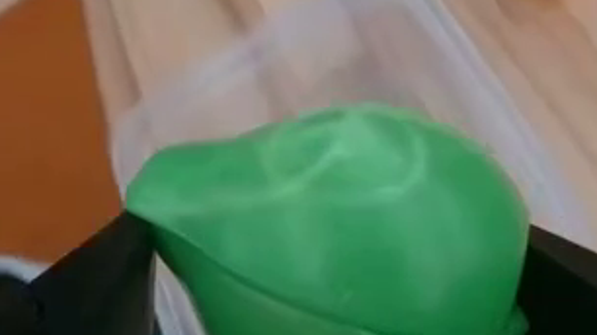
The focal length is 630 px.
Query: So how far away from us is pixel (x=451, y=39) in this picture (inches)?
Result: 13.2
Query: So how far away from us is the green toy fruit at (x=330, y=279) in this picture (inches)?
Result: 3.1
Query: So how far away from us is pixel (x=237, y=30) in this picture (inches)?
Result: 15.2
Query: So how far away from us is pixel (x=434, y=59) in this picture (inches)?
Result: 13.2
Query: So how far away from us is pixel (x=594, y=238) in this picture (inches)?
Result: 11.3
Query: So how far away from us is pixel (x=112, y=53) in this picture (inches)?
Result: 16.4
